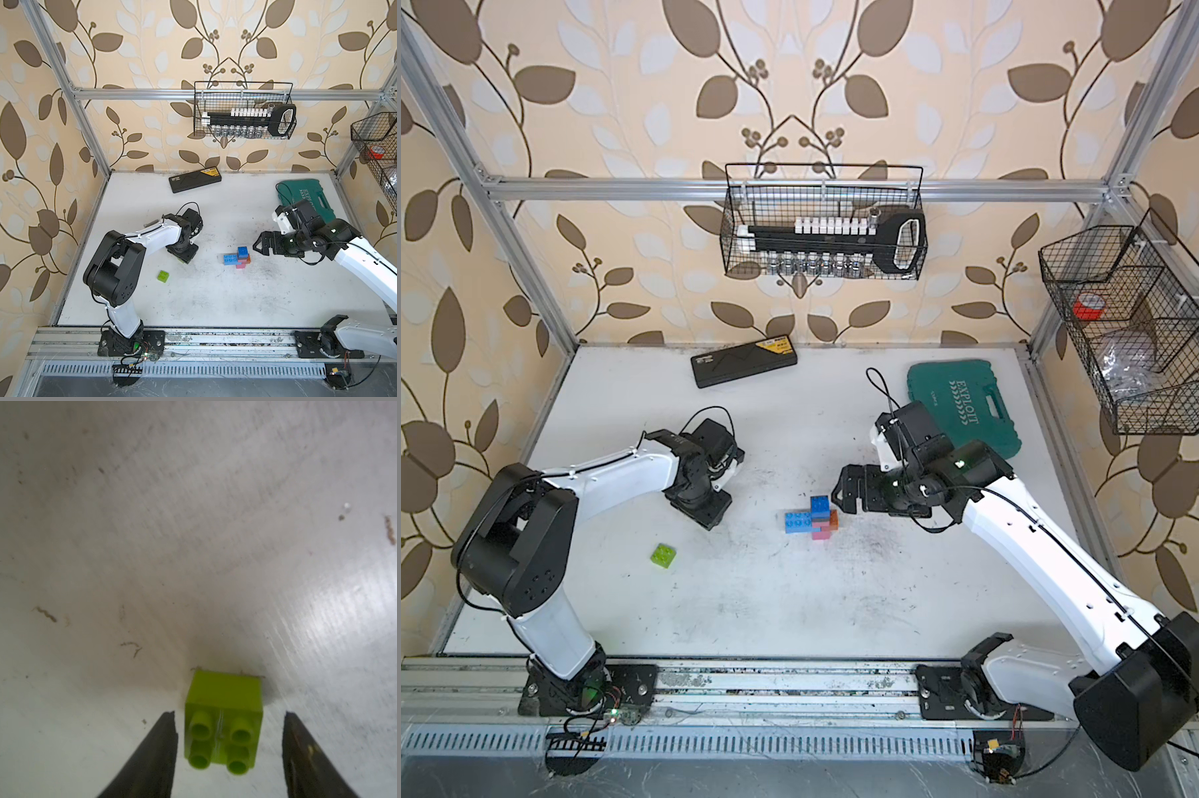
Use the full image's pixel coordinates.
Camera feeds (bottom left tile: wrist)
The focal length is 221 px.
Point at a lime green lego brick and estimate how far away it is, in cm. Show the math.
Pixel: (223, 728)
Edge pixels: (184, 717), (261, 727)
Size in the image = sqrt((261 - 184)^2 + (727 - 717)^2) = 78 px
Real size ≈ 3.1 cm
Depth = focal length * real size / size in the image = 221 * 3.1 / 78 = 8.8 cm
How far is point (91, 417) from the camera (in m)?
0.075
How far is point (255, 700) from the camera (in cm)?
9.1
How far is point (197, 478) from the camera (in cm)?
7.9
